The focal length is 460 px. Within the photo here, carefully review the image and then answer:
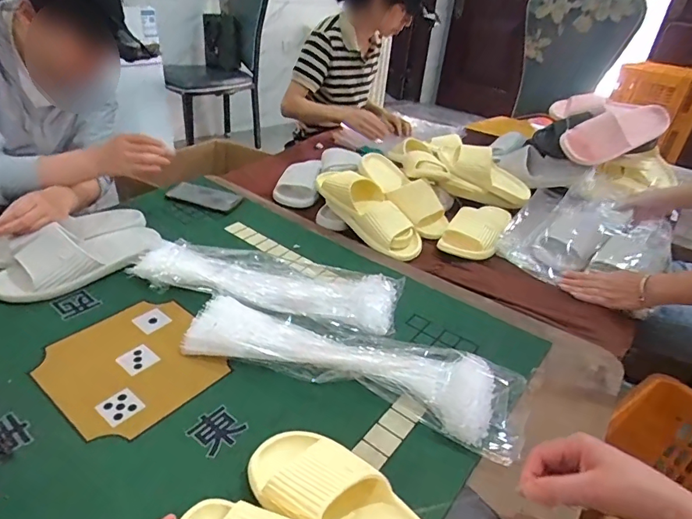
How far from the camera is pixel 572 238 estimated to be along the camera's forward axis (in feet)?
3.144

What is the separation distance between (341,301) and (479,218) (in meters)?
0.433

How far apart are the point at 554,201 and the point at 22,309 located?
1.177 m

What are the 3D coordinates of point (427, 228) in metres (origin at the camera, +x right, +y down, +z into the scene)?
(0.177, -0.068, 0.995)

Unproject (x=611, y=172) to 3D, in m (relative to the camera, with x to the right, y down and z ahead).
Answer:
(0.711, -0.232, 1.222)

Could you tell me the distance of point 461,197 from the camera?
1.163 m

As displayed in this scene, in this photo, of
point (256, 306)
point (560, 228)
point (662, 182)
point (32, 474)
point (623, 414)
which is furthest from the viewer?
point (662, 182)

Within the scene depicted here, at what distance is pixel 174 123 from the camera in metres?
2.618

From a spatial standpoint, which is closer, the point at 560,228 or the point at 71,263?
the point at 71,263

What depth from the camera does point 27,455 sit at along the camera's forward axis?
0.504 meters

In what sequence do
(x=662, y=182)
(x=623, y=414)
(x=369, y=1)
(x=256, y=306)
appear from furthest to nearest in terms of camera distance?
(x=369, y=1) > (x=662, y=182) > (x=623, y=414) > (x=256, y=306)

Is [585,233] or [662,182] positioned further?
[662,182]

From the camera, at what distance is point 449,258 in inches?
36.46

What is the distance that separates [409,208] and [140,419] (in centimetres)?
66.9

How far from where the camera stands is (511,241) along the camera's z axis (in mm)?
969

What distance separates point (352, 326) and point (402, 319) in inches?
3.76

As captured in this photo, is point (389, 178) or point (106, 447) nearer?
point (106, 447)

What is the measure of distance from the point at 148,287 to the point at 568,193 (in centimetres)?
99.7

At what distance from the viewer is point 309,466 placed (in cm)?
47.5

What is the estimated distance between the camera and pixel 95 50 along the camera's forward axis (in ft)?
3.290

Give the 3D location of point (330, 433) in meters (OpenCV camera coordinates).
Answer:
(-0.019, 0.220, 0.577)

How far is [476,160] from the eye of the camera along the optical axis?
1.087m

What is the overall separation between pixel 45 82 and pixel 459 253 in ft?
3.378
